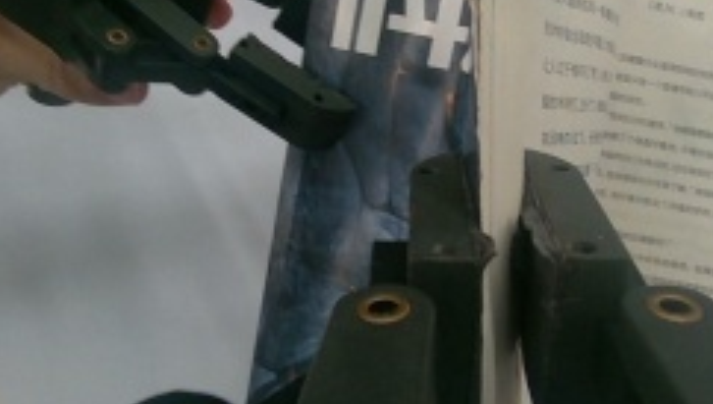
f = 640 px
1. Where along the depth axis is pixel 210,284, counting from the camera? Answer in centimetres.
34.7
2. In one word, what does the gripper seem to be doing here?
Grasping
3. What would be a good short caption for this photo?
Dark gripper jaws around printed pages
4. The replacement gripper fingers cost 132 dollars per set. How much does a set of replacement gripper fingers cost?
132 dollars
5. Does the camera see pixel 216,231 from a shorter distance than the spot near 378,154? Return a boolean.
False
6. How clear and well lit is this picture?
It is rather dim and blurry, with soft detail that makes the small print hard to read.
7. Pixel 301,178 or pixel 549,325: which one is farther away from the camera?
pixel 301,178
